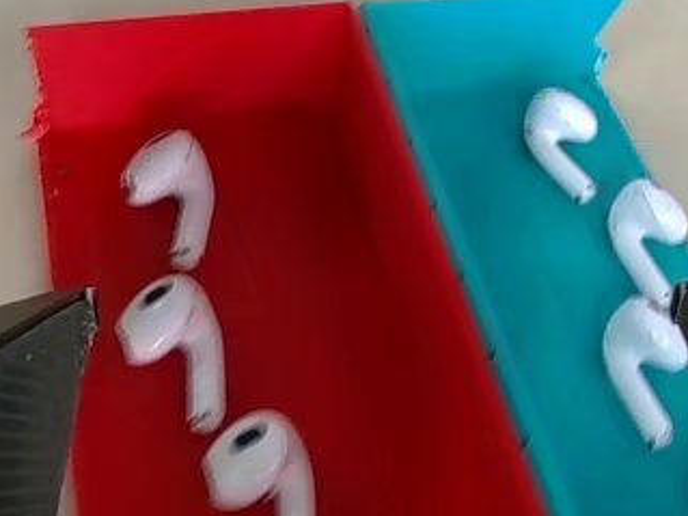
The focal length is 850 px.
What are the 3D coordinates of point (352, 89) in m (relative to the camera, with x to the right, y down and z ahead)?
(0.002, -0.042, 0.214)

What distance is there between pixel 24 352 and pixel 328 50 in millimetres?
151

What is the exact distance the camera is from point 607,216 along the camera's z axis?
22.7 cm

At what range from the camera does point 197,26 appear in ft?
0.653

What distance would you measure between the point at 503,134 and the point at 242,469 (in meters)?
0.121

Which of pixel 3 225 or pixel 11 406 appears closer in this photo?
pixel 11 406

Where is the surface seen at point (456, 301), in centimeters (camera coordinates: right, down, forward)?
(2.3, 0.9, 17.3)

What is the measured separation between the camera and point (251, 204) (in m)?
0.212

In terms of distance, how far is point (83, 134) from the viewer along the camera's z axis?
215 mm

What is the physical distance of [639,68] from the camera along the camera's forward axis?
26.6 centimetres

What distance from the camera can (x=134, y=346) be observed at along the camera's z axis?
0.582 ft

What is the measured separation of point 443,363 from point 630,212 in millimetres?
74

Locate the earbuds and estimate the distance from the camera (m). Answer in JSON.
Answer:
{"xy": [199, 355], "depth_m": 0.181}

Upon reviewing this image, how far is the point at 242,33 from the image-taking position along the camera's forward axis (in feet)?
0.671

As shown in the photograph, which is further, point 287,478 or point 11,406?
point 287,478

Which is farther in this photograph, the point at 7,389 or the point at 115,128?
the point at 115,128

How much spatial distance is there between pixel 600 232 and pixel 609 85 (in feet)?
0.200

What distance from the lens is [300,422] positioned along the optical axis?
7.16 inches
